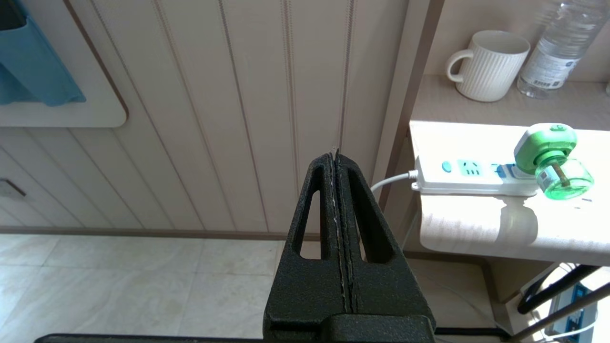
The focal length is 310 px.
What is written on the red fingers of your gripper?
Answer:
The gripper fingers are black, not red.
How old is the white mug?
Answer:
Can't tell from the photo.
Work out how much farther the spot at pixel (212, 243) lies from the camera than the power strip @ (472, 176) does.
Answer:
Around 813 millimetres
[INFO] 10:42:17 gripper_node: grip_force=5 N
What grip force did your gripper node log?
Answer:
The gripper node logged a grip force of 5 N.
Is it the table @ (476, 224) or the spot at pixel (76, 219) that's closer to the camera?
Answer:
The table @ (476, 224)
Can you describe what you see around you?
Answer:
My black gripper points towards a pale panelled surface with thin grooves, with light tiles to one side. On the right, a shelf holds a ribbed cup and a clear plastic bottle, with a white power strip and a green and white object nearby. Some blue fabric hangs over a pale surface in the upper left corner.
